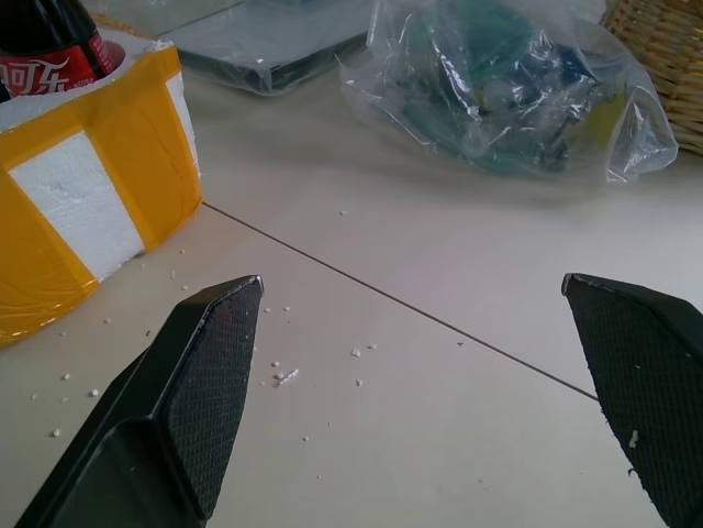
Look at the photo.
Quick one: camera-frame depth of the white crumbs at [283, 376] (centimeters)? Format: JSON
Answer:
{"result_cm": 21.2}
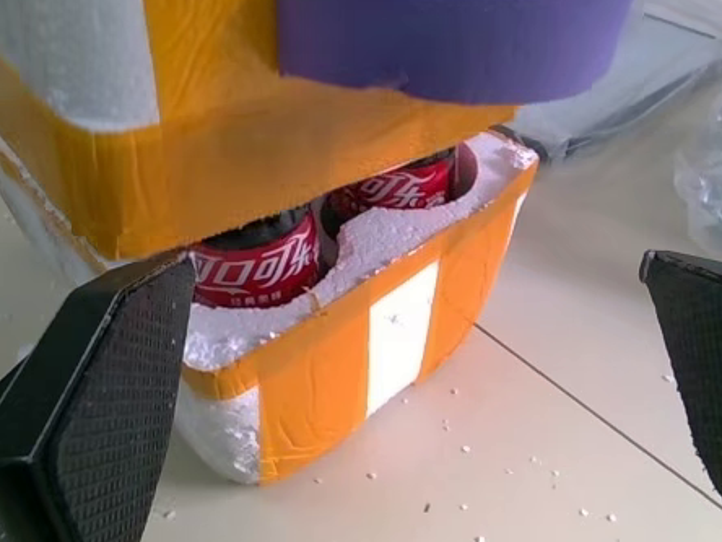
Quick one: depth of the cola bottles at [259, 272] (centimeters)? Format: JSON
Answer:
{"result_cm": 20.8}
